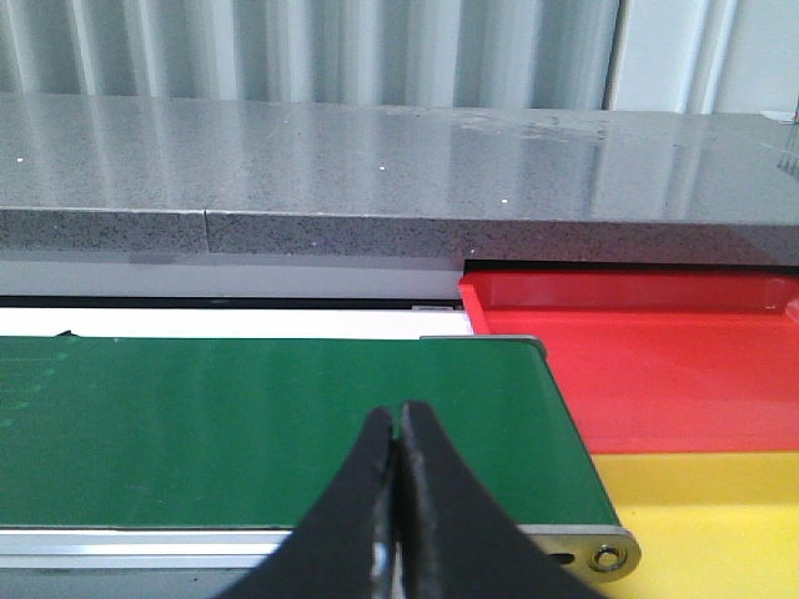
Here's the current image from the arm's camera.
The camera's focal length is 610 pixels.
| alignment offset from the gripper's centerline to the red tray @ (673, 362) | 21.3 cm right, 15.7 cm down |
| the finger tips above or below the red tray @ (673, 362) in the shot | below |
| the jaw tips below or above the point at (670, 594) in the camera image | above |
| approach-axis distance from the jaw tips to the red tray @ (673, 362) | 33.9 cm |
